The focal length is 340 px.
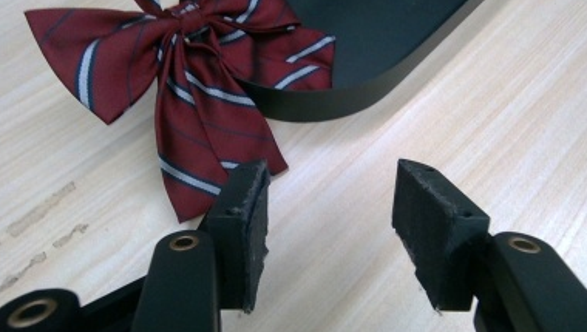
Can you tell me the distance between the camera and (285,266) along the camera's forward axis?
16.6cm

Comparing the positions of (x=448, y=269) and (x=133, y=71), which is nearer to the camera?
(x=448, y=269)

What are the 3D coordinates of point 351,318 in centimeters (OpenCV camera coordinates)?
(2.7, 7.1, 15.5)

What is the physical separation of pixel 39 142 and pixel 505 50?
301 mm

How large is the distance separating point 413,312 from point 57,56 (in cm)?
19.7

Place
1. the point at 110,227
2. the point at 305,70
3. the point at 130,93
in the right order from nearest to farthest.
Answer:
the point at 130,93
the point at 110,227
the point at 305,70

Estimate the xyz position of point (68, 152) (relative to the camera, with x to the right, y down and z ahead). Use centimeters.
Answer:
(-13.1, -0.8, 19.9)

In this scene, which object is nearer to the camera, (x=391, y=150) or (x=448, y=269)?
(x=448, y=269)

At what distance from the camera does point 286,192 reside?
0.18 m

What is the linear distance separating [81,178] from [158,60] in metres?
0.08

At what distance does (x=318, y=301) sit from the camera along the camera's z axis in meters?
0.16

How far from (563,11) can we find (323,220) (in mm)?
232

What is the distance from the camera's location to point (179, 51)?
0.17 m

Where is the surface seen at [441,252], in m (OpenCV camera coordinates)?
(0.033, 0.019, 0.073)

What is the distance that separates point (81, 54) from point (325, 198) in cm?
13.3

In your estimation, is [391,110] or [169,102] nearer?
[169,102]

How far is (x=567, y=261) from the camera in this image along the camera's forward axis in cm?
16.2

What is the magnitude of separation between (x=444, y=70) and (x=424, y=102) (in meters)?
0.03

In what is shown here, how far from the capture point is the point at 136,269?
0.553ft

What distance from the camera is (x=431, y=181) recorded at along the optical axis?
0.08 m

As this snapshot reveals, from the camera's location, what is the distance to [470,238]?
0.07 meters

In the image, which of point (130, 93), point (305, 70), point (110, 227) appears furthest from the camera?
point (305, 70)

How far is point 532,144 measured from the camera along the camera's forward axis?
190mm
